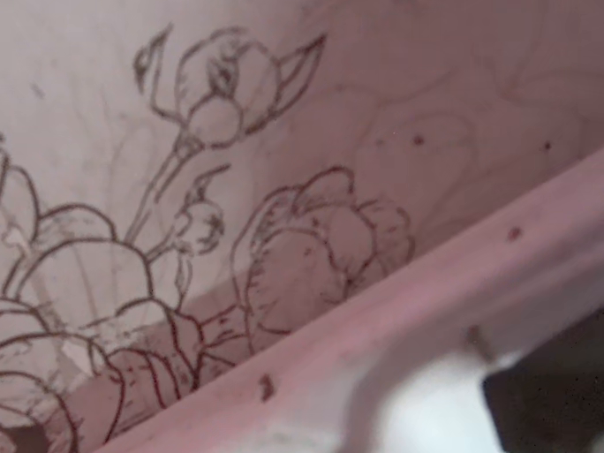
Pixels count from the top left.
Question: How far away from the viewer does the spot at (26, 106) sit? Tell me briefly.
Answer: 0.078 m, roughly.

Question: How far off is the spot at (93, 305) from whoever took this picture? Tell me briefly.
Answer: About 0.085 m.

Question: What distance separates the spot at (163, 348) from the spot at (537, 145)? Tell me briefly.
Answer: 0.062 m

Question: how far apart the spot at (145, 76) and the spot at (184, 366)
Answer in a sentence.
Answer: I'd say 0.040 m.

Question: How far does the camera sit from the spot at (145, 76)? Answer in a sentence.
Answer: I'd estimate 0.081 m.

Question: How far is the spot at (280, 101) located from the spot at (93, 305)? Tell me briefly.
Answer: About 0.038 m apart.

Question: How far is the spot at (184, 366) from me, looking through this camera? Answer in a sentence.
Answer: That's 0.091 m.

